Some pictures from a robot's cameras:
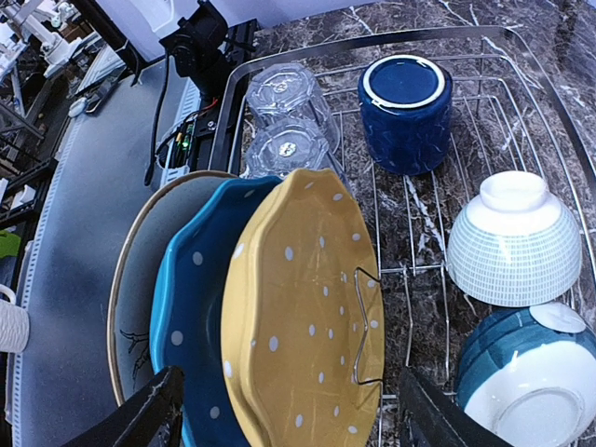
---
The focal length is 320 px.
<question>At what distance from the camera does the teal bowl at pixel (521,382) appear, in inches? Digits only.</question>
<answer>4.9</answer>
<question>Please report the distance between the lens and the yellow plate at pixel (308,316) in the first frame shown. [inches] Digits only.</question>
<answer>6.7</answer>
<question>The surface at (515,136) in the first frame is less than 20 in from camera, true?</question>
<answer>yep</answer>
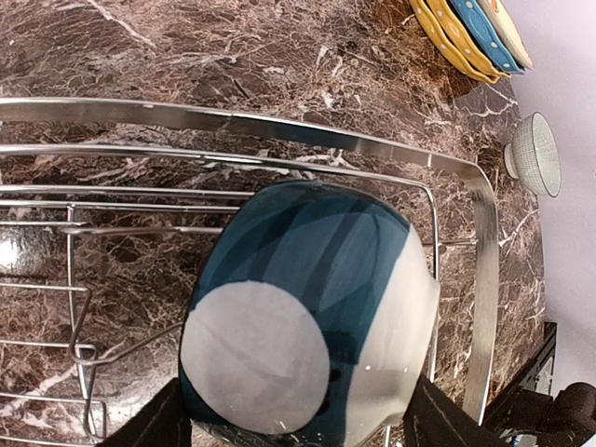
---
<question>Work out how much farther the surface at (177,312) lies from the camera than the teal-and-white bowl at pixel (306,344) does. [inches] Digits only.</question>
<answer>4.1</answer>
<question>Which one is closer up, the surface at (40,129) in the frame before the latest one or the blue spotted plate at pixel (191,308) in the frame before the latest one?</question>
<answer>blue spotted plate at pixel (191,308) in the frame before the latest one</answer>
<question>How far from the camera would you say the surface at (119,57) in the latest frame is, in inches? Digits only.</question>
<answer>6.5</answer>
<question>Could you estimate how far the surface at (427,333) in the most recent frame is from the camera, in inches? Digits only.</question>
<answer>3.4</answer>
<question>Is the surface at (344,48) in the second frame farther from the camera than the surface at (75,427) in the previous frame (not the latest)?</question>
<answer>nope</answer>
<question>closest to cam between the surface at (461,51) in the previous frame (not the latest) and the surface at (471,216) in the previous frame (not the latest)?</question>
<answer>surface at (471,216) in the previous frame (not the latest)</answer>
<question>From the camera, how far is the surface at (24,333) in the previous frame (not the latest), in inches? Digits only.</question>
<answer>16.4</answer>
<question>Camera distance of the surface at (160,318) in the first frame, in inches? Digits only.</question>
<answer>4.7</answer>
